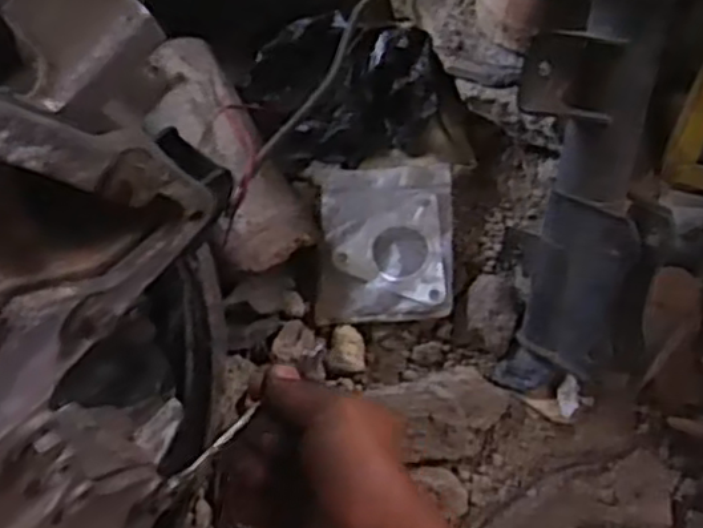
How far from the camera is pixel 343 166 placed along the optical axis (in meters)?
0.75

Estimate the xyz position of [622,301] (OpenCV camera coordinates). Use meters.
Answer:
(0.188, 0.026, 0.585)

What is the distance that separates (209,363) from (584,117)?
298mm

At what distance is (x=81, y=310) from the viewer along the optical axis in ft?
0.82

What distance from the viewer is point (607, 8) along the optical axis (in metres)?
0.55

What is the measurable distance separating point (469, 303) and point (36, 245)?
45.8 cm

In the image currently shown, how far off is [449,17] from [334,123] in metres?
0.14

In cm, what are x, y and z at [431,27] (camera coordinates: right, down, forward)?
(6.9, -20.5, 73.2)

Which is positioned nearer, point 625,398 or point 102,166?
point 102,166

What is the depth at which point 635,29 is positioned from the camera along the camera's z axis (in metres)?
0.54

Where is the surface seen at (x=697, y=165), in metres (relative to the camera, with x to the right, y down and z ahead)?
(0.295, -0.084, 0.715)

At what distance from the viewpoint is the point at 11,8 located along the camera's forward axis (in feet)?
0.68

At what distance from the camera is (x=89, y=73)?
0.675 feet

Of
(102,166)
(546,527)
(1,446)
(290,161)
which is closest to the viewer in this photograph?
(102,166)

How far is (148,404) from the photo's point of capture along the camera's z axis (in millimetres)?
468

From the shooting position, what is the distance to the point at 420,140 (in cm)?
74.3

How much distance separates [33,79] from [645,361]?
1.679 feet

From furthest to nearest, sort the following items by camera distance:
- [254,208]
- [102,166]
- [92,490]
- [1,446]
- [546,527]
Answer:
[254,208], [546,527], [92,490], [1,446], [102,166]

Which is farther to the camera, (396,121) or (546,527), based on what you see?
(396,121)

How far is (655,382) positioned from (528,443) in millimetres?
105

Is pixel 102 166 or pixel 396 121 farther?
pixel 396 121

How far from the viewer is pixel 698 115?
0.66 meters
